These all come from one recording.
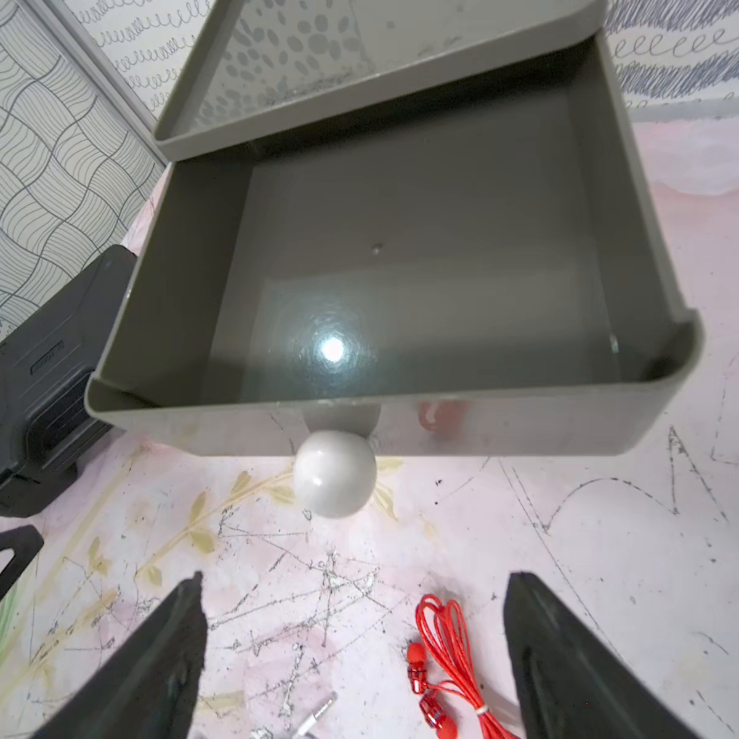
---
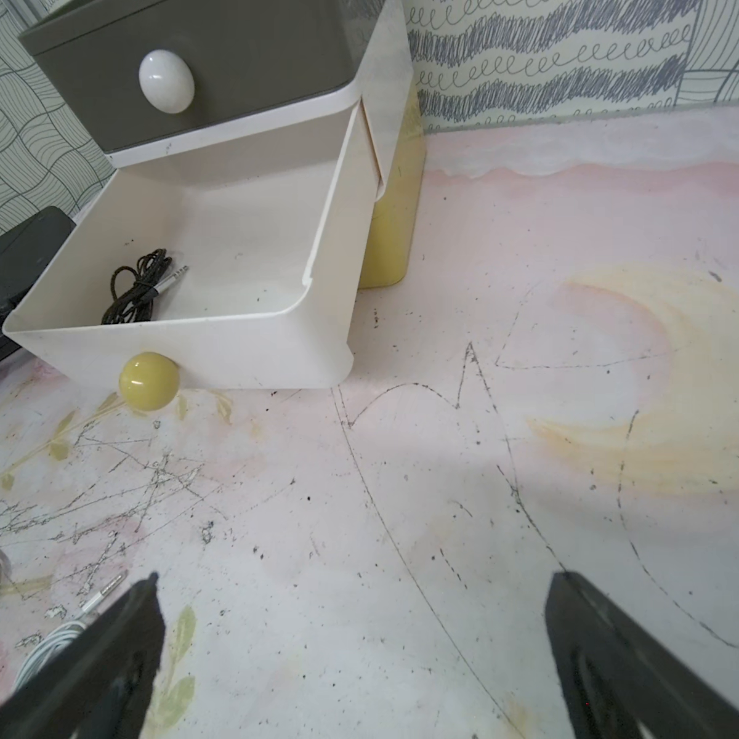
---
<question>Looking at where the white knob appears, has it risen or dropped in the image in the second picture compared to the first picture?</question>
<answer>Risen.</answer>
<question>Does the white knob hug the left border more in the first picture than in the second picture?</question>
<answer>No.</answer>
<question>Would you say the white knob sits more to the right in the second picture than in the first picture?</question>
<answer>No.</answer>
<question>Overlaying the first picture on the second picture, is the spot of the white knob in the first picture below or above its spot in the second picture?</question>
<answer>Below.</answer>
